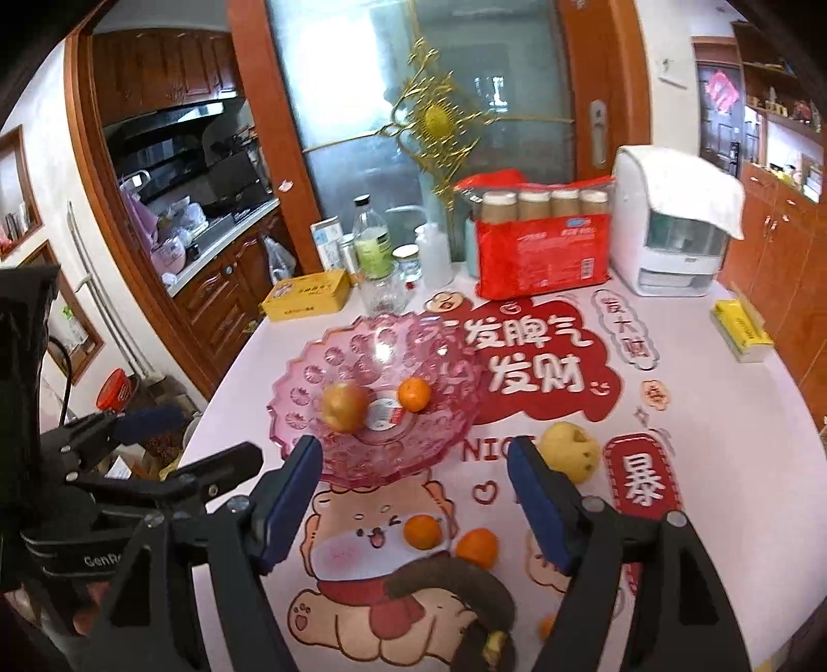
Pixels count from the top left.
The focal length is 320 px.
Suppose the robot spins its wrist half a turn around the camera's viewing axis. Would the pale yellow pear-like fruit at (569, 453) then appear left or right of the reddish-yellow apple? left
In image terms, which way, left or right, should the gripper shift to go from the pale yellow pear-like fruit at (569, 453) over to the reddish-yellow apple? left
